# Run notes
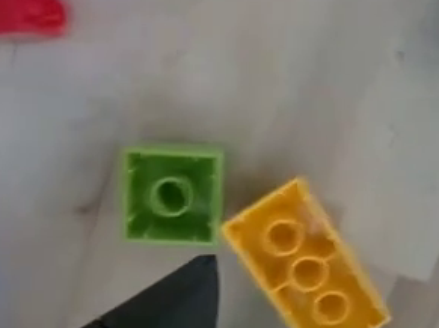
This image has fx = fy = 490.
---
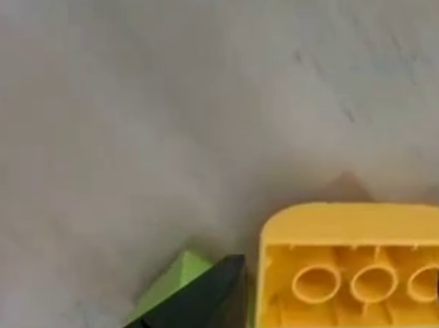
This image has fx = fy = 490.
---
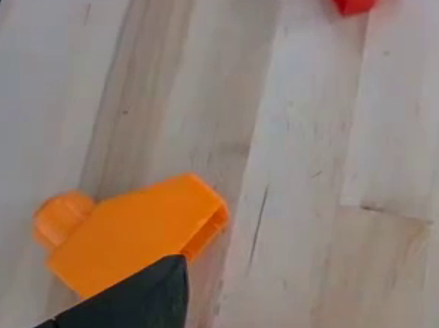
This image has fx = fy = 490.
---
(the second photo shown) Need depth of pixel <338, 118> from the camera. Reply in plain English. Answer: It's about 13.2 cm away.
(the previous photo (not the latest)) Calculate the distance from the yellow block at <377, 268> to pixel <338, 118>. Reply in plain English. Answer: It comes to 4.2 cm.
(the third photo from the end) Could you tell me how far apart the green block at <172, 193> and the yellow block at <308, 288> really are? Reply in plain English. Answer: I'd say 5.6 cm.
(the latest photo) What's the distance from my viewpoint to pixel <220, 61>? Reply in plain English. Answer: Roughly 25.6 cm.
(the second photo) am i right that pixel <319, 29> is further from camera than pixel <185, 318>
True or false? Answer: True.
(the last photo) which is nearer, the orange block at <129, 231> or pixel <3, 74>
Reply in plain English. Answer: The orange block at <129, 231> is nearer.
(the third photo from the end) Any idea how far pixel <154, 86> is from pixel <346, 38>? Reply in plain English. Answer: About 6.9 cm, straight-line.
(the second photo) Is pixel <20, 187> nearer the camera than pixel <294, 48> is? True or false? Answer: False.
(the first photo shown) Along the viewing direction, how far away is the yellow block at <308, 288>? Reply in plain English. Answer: Estimated at 16.4 cm.
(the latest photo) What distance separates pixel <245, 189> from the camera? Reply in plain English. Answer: The depth is 23.2 cm.
